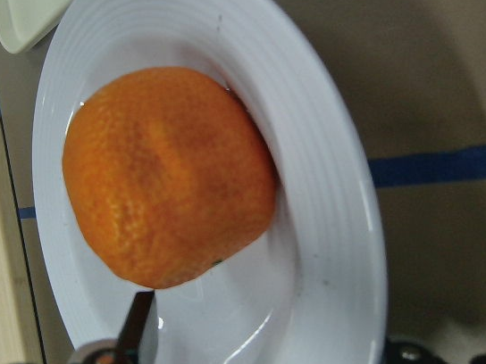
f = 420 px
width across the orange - 6.5 centimetres.
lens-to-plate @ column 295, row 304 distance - 12.9 centimetres.
